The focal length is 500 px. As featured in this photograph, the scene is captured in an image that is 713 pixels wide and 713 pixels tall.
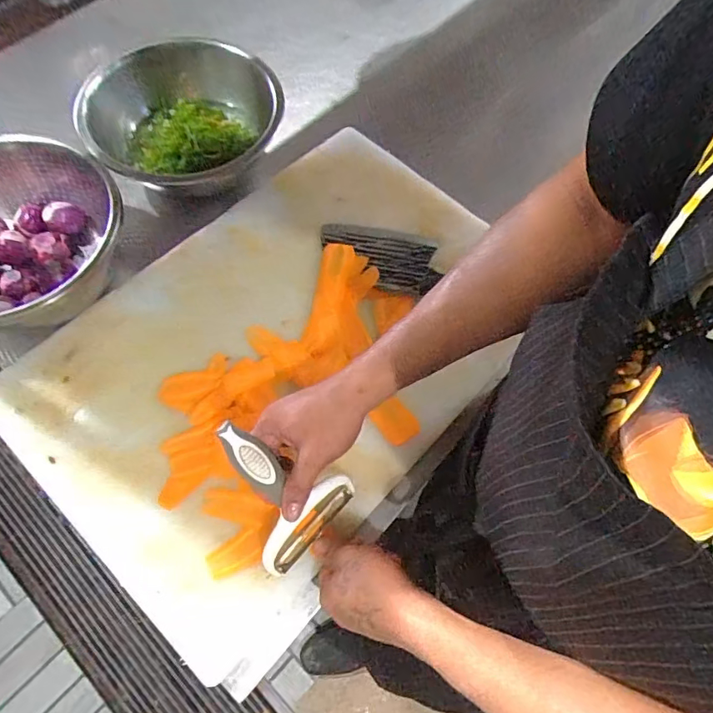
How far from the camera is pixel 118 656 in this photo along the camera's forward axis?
1.11 m

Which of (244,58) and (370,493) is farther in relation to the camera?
(244,58)

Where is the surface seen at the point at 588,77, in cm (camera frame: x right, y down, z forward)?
(68.5, -82.3, 146.6)

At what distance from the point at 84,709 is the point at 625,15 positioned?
2.22m

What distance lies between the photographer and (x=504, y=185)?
1.64 meters

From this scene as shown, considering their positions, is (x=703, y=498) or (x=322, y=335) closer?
(x=703, y=498)

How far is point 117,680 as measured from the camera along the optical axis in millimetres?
1099

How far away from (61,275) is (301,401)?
0.36m

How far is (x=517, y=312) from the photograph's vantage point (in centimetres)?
41.4

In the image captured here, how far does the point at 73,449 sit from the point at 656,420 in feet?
1.74

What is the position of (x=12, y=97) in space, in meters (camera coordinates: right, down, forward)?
(-0.479, -0.360, 0.690)

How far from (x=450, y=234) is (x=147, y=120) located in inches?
18.08

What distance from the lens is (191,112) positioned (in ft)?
2.28

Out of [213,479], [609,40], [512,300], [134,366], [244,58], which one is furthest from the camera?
[609,40]

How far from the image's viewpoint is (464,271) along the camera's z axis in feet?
1.39

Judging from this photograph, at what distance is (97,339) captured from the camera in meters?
0.57

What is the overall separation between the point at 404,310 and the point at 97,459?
15.04 inches

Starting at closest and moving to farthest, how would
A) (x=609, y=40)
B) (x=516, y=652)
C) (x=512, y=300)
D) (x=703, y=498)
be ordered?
(x=703, y=498)
(x=516, y=652)
(x=512, y=300)
(x=609, y=40)

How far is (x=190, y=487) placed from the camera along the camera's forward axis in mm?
511

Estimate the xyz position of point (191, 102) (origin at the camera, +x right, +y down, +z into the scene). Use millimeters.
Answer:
(-238, -366, 716)

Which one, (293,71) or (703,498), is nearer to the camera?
(703,498)

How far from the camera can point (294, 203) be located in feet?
2.29

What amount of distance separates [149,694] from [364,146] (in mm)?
1214
